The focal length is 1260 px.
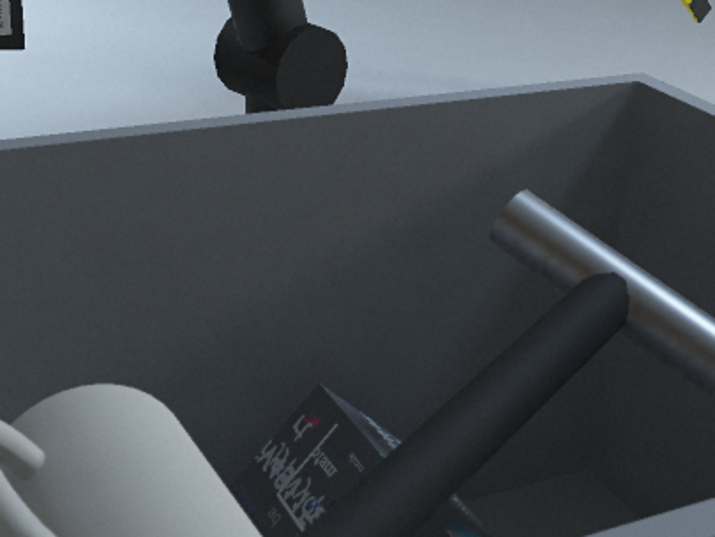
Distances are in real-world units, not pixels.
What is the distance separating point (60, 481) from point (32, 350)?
15.6 cm

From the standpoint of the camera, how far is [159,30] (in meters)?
1.473

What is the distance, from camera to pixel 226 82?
2.635 ft

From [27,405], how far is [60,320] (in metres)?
0.039

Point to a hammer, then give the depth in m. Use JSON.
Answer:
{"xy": [491, 407], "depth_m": 0.437}

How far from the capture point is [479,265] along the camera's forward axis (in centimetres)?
58.9

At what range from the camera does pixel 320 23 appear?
1.536 m

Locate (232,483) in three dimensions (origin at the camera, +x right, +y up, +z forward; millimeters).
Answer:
(-57, -97, 577)

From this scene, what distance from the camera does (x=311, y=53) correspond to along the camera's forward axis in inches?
30.28

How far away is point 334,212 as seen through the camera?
54.2 cm

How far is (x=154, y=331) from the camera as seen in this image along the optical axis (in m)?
0.527

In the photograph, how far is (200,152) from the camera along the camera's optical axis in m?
0.503

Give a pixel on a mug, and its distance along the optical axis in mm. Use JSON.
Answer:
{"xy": [115, 518], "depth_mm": 337}

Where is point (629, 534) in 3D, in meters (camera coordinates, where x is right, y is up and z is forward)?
(0.058, -0.057, 0.271)
